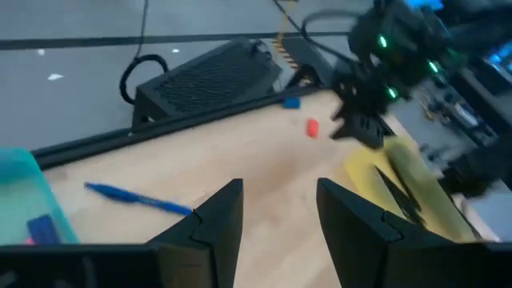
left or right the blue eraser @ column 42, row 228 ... left
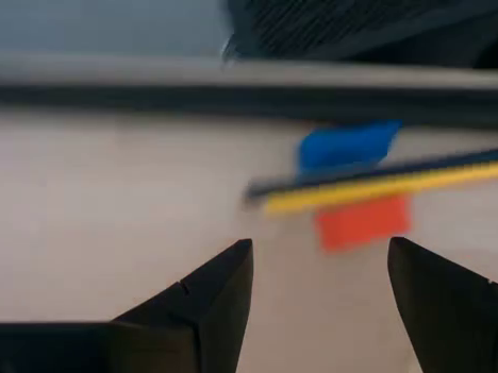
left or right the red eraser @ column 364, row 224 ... right
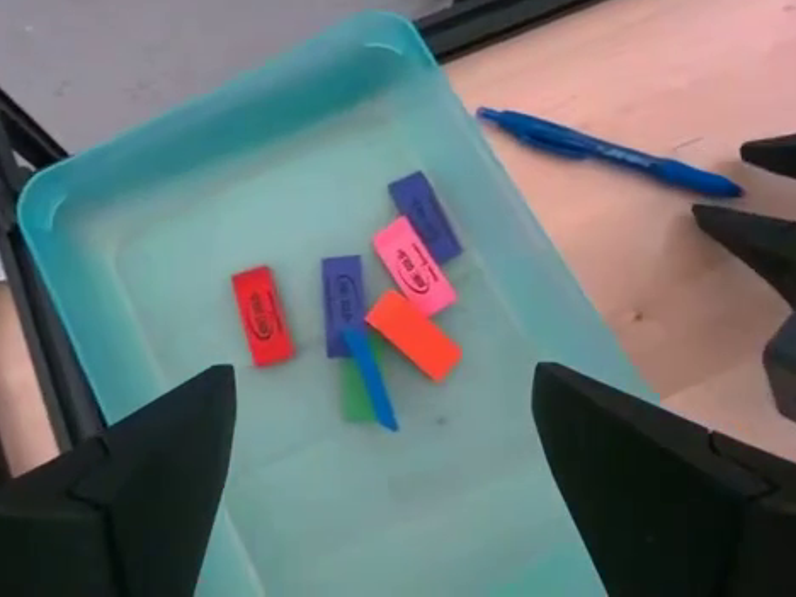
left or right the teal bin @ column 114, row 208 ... left
